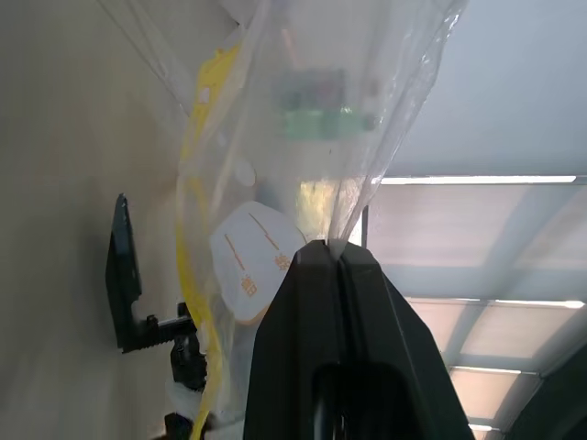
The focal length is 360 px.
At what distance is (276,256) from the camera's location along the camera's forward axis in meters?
0.135

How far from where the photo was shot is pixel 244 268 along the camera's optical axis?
140 millimetres

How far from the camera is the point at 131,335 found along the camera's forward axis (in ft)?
0.608

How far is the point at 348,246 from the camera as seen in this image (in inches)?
3.41

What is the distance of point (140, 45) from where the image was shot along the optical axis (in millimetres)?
221

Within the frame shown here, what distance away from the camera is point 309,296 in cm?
6.9

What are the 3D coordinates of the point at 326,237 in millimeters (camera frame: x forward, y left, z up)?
(92, -8, -4)

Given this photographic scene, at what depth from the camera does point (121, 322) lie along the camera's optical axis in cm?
17.9

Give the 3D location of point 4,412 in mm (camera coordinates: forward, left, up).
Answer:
(132, 107, -71)

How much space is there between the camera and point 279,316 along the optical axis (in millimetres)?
68

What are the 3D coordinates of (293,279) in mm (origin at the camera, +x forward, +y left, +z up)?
(74, 0, -12)

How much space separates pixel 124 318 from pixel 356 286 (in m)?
0.149

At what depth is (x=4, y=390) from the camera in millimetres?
131
